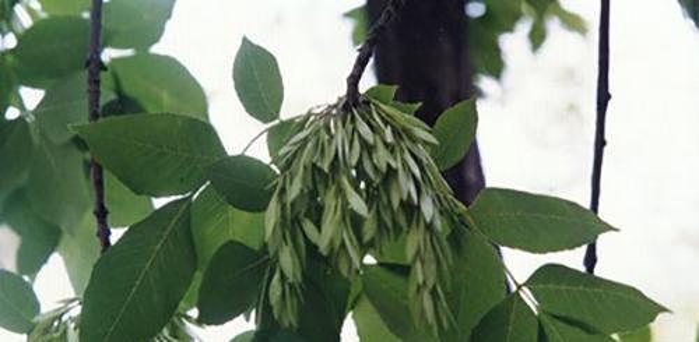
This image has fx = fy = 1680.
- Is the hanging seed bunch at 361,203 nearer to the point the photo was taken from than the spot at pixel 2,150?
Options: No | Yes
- Yes
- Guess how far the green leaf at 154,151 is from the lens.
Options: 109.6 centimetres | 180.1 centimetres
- 109.6 centimetres
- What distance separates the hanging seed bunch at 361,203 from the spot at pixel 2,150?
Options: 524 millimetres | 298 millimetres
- 524 millimetres
